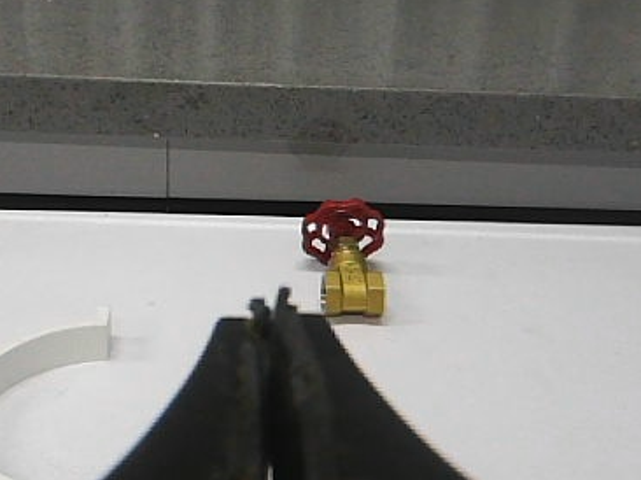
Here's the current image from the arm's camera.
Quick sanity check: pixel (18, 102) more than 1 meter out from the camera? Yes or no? No
